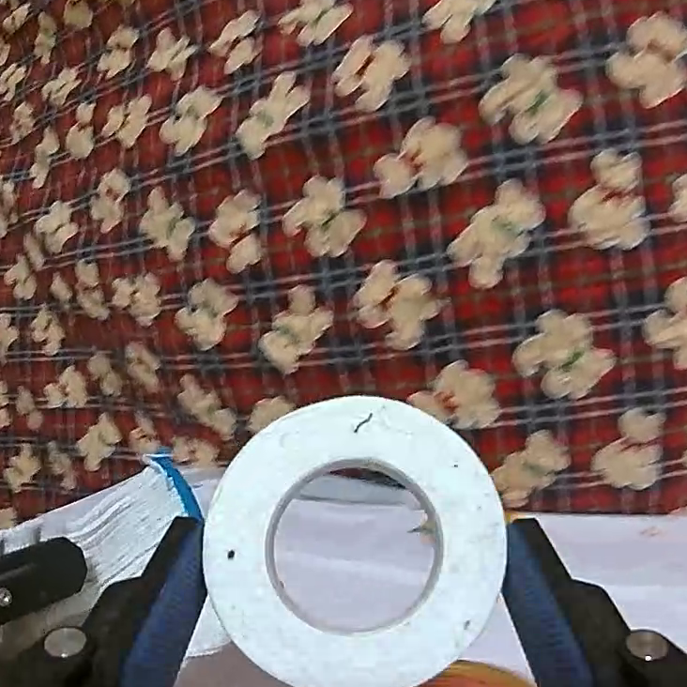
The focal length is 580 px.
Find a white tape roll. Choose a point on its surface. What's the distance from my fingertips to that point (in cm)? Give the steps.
Where the fingertips would meet: pixel (356, 538), depth ≈ 12.9 cm
White tape roll: pixel (369, 434), depth ≈ 12.0 cm
Ahead = object depth - fingertip depth = 12.0 - 12.9 = -0.9 cm
Right of the fingertips ≈ 0.3 cm
Down from the fingertips ≈ -2.5 cm
Straight-line distance = √(ahead² + right² + down²) = √((-0.9)² + 0.3² + (-2.5)²) = 2.7 cm
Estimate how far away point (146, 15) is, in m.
0.568
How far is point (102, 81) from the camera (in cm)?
61.0
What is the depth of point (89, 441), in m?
0.763
